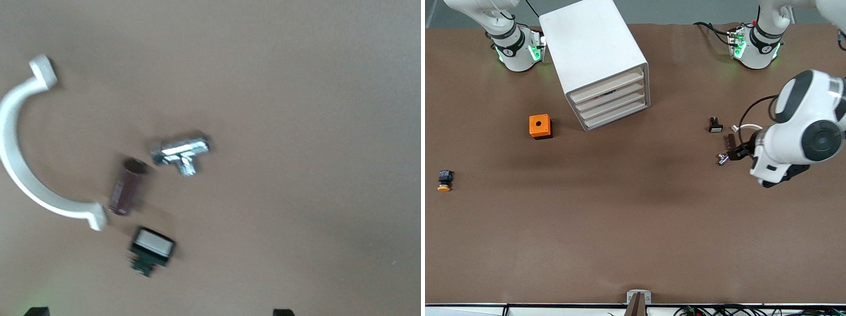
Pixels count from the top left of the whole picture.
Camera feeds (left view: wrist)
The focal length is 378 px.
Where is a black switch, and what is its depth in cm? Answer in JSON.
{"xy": [151, 249], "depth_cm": 44.3}
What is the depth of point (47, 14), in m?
0.366
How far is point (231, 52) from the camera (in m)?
0.350
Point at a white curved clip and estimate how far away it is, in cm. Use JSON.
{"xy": [14, 156], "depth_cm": 44.0}
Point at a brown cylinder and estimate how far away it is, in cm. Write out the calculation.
Pixel: (127, 186)
Edges: (115, 214), (138, 160)
Size in the image = √((138 - 115)² + (214 - 160)²) = 59 px
Real size ≈ 6.6 cm
Depth = focal length · real size / size in the image = 378 · 6.6 / 59 = 42.3 cm
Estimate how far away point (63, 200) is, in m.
0.462
